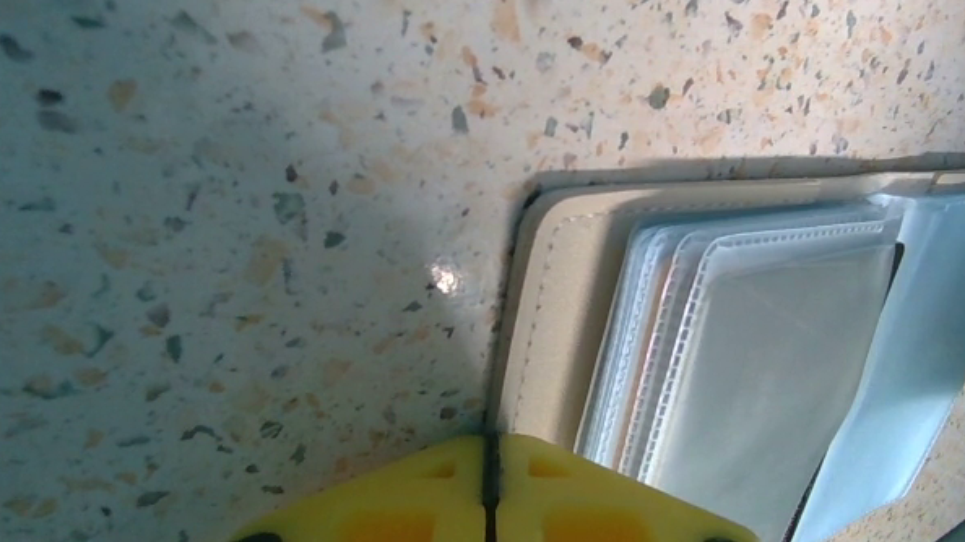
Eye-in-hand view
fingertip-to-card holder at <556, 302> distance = 2.7 centimetres
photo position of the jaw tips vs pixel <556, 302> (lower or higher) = lower
